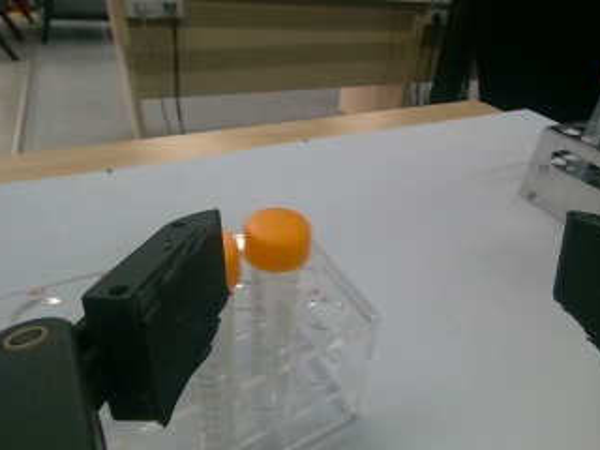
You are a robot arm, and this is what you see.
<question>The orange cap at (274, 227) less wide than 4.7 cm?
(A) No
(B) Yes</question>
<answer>(B) Yes</answer>
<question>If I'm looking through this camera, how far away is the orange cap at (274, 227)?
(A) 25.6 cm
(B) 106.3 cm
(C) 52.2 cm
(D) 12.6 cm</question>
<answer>(D) 12.6 cm</answer>
